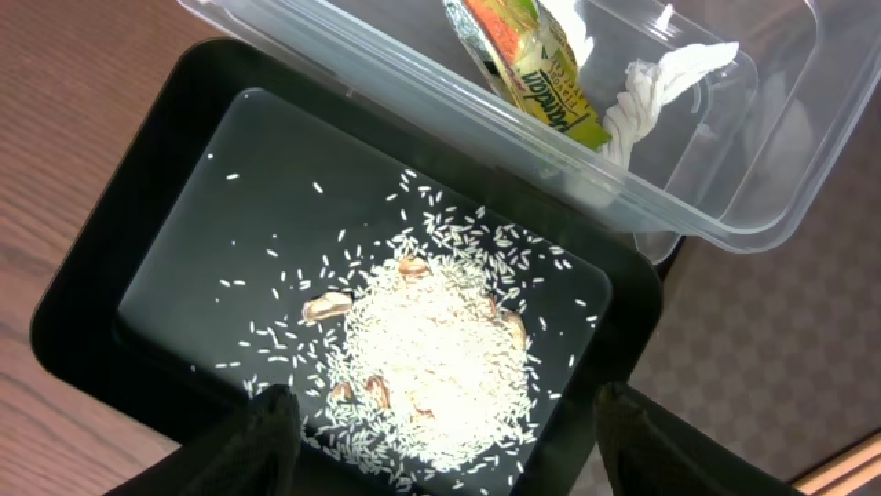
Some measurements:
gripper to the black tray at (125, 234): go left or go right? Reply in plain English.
left
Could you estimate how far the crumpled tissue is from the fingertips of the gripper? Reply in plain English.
Around 220 mm to the crumpled tissue.
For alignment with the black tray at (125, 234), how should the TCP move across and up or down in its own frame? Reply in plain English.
Shift 172 mm to the left and 26 mm down.
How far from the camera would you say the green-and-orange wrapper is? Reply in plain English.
239 mm from the camera.
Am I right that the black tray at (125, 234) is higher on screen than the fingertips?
Yes.
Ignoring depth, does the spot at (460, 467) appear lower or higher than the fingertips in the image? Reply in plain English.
In the image, the spot at (460, 467) appears lower than the fingertips.
